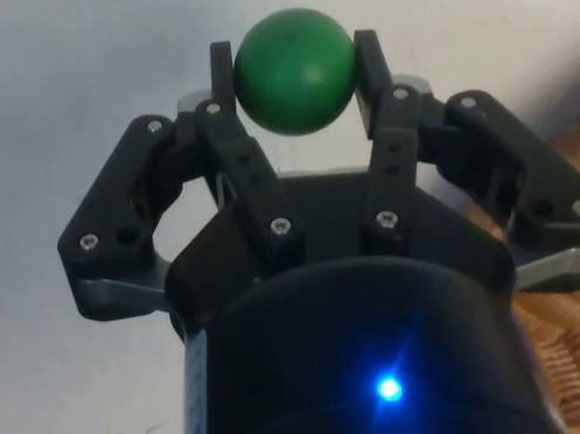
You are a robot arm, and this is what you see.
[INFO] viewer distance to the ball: 198 mm
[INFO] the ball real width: 34 mm
